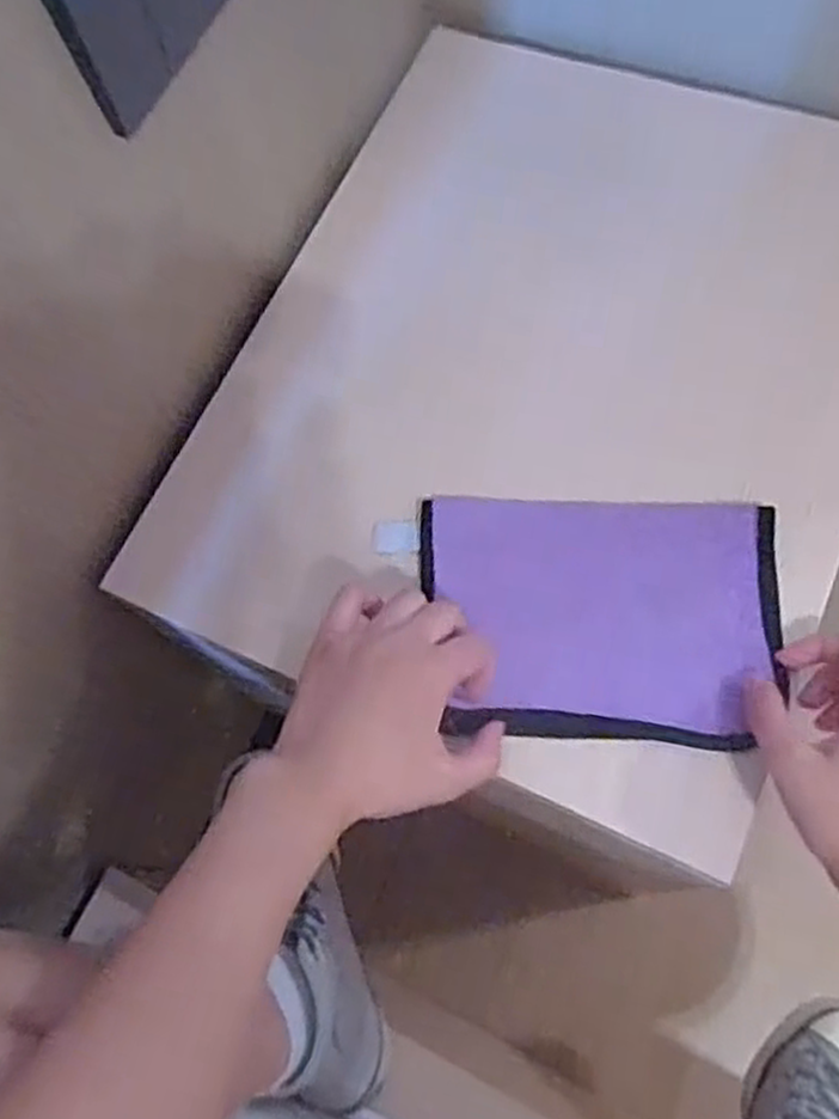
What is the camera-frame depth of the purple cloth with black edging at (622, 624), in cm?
52.4
